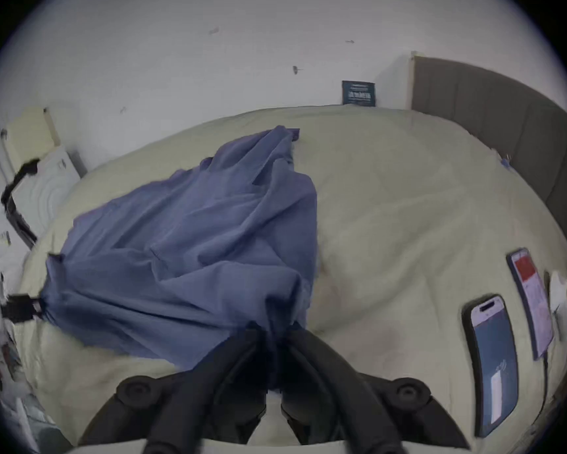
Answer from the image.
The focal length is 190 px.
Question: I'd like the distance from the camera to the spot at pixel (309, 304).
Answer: About 14.2 cm from the camera.

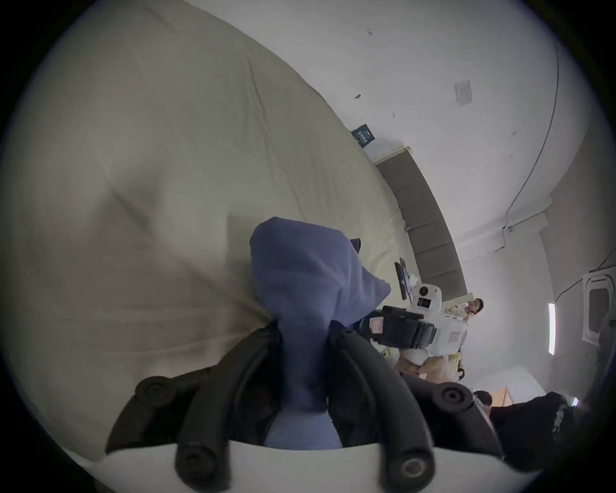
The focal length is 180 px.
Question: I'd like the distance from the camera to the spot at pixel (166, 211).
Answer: About 9.3 cm from the camera.

